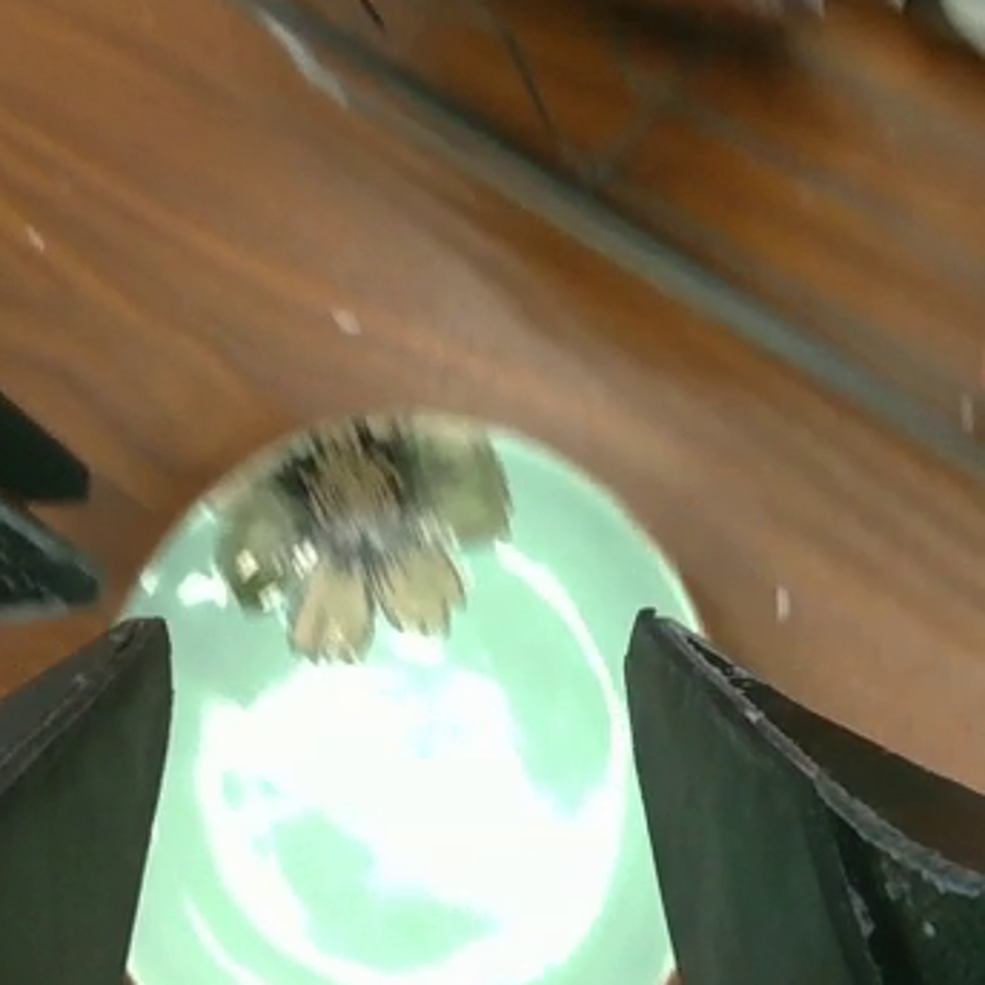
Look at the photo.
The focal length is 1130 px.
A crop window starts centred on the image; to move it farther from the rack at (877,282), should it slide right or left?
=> Left
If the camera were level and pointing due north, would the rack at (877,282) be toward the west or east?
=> East
